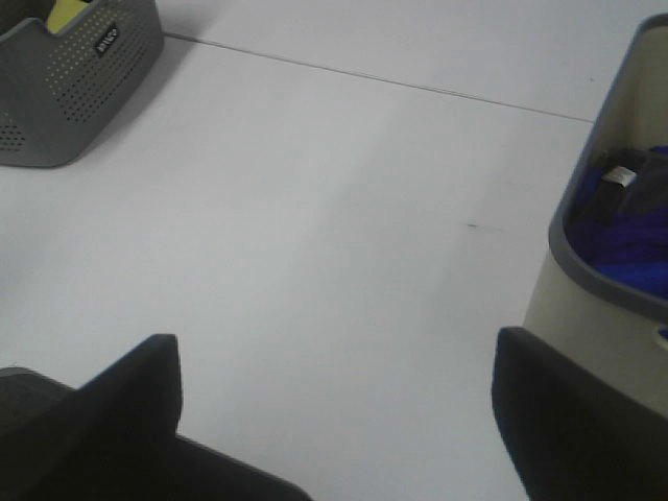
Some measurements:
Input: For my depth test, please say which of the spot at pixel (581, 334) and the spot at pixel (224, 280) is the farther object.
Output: the spot at pixel (224, 280)
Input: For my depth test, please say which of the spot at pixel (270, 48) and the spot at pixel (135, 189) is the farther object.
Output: the spot at pixel (270, 48)
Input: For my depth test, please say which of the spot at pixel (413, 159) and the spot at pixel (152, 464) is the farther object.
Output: the spot at pixel (413, 159)
